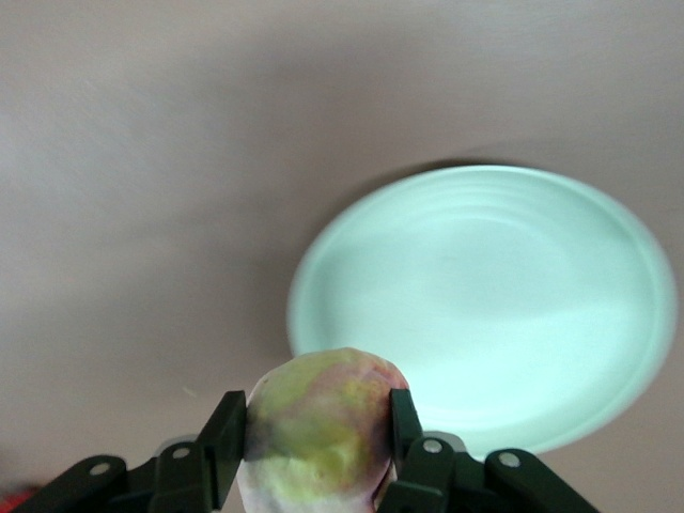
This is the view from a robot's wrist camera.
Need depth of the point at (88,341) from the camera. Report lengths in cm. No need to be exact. 35
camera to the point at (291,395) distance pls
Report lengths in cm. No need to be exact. 14
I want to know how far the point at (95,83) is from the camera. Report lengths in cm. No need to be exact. 24
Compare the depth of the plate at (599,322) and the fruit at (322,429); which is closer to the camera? fruit
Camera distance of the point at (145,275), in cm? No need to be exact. 31
